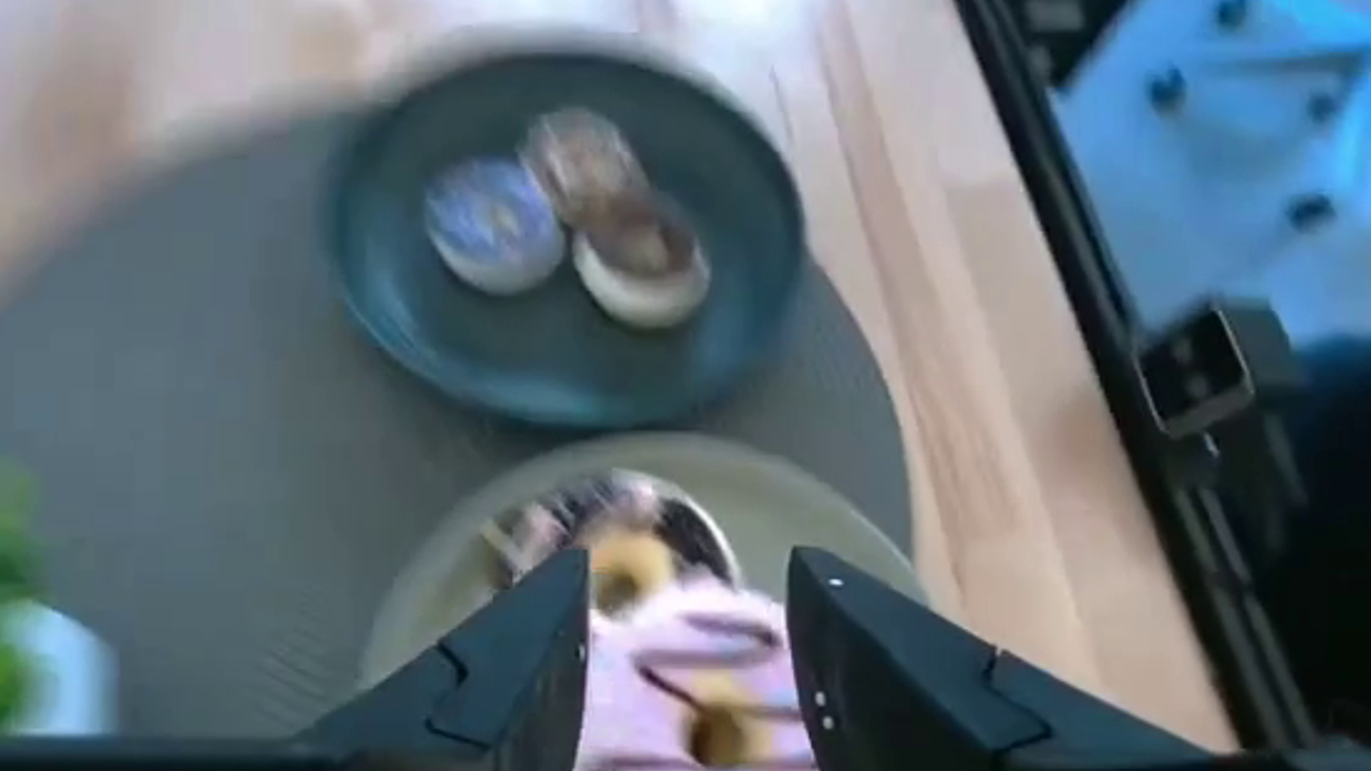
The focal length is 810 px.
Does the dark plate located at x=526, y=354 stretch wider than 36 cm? no
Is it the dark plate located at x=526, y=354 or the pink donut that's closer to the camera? It's the pink donut.
